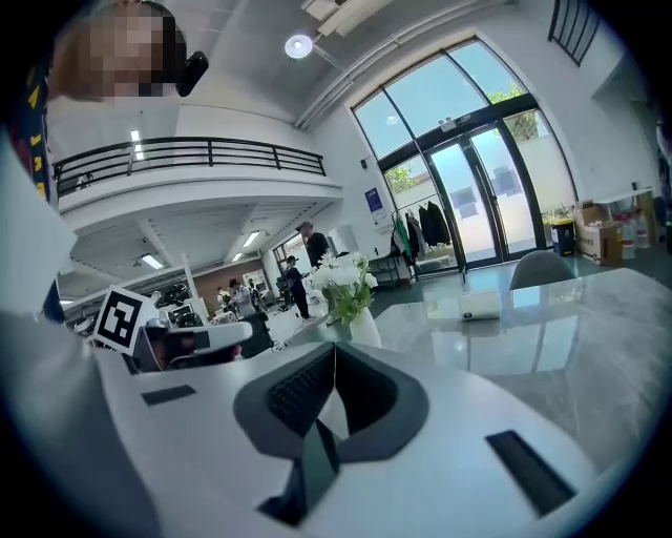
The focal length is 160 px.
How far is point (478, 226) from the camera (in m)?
2.329
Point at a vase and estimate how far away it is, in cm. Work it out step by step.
Pixel: (364, 333)
Edge pixels: (351, 331), (376, 327)
Size in the image = √((376 - 351)² + (331 - 327)²) = 25 px
Actual size ≈ 6.7 cm
Distance = focal length · actual size / size in the image = 160 · 6.7 / 25 = 42.9 cm
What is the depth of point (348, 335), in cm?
212.1
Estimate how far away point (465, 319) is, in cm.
44.3
